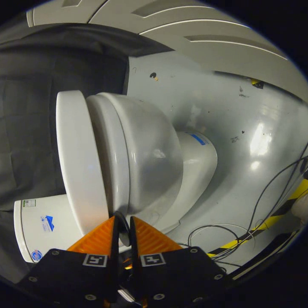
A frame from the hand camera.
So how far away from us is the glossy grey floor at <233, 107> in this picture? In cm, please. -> 37.2 centimeters
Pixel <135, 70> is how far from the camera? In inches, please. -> 27.5 inches
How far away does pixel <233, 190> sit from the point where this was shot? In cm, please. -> 38.7 centimeters
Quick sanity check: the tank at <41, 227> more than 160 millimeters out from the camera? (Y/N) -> Y
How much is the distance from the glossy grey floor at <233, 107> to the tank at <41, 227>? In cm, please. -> 79.5 centimeters
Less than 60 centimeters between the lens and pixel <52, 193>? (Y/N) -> N
